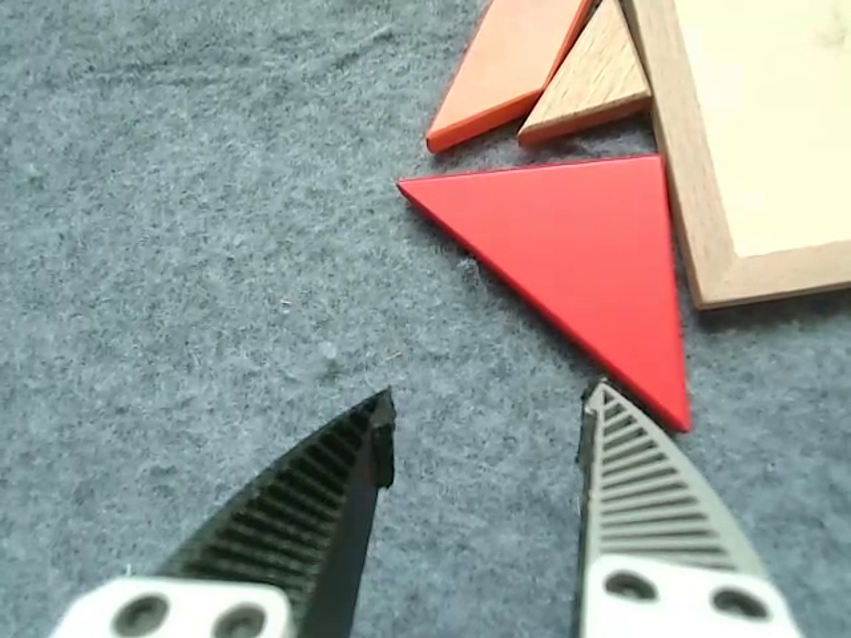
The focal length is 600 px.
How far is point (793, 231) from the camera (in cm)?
14.3
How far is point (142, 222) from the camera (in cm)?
18.8
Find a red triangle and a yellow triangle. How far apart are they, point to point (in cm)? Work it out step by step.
Red triangle: at (575, 233), depth ≈ 14.8 cm
Yellow triangle: at (599, 87), depth ≈ 15.4 cm
Offset in the image plane ≈ 3.9 cm
Depth offset = 15.4 - 14.8 = 0.6 cm
Straight-line distance = √(offset in the image plane² + depth offset²) = √(3.9² + 0.6²) = 3.9 cm
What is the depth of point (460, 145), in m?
0.169
